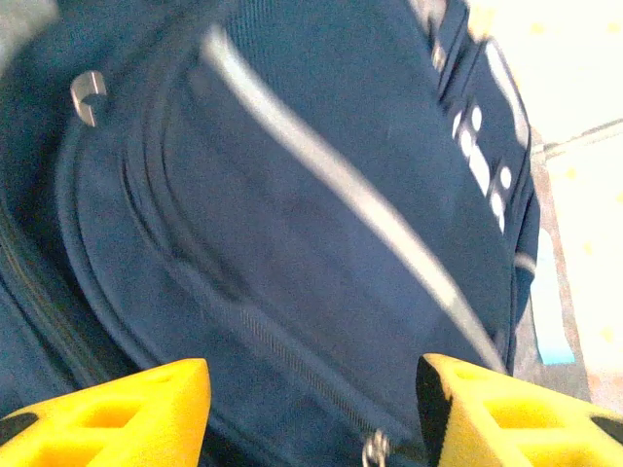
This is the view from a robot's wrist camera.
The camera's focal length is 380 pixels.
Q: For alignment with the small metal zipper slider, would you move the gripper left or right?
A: Right, no doubt.
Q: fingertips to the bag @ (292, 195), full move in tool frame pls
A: It's 7 mm left, 25 mm up and 59 mm forward in the gripper's frame.
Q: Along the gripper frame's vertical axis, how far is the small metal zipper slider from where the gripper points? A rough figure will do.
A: Jog 67 mm down.
